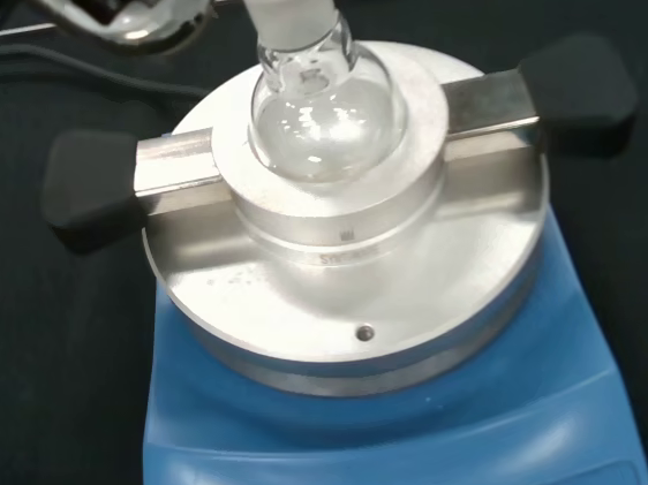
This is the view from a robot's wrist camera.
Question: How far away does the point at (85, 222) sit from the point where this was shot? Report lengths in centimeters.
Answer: 25.2 cm

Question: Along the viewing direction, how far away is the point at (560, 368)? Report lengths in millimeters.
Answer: 255 mm

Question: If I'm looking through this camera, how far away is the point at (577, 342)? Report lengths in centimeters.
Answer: 25.8 cm

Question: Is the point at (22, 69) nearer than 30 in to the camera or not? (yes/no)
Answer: yes

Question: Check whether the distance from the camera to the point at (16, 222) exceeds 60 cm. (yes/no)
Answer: no

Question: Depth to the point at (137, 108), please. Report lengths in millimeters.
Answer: 411 mm

